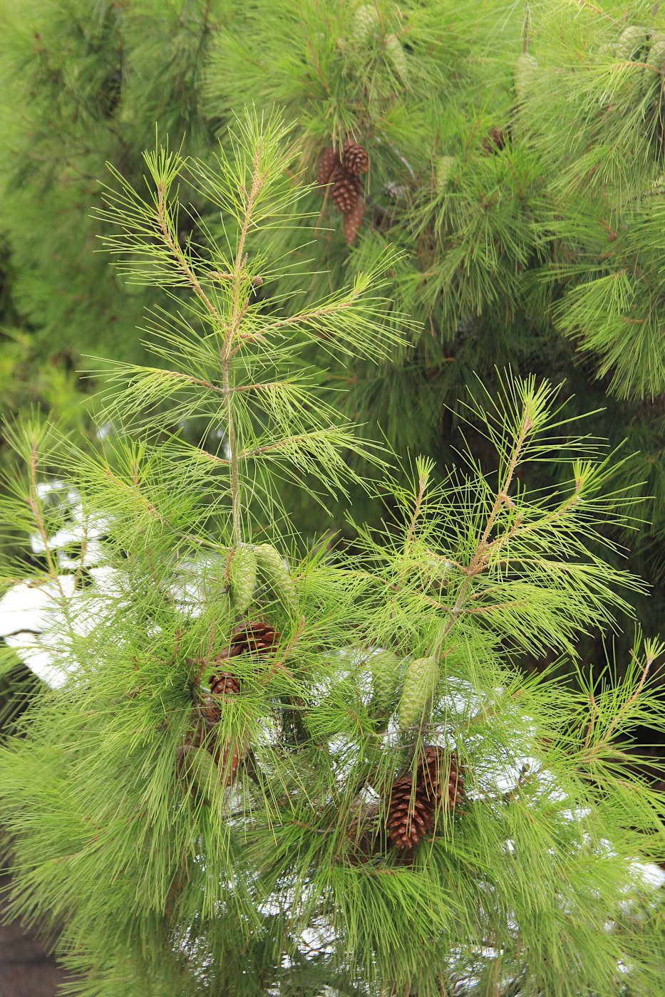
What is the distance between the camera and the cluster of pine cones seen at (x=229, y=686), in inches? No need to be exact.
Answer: 48 inches.
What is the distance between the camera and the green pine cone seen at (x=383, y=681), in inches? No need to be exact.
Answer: 49 inches.
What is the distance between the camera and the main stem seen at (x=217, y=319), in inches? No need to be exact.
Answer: 46 inches.
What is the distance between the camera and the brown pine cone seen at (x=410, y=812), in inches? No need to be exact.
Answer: 46 inches.
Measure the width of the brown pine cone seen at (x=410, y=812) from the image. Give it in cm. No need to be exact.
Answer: 4 centimetres.
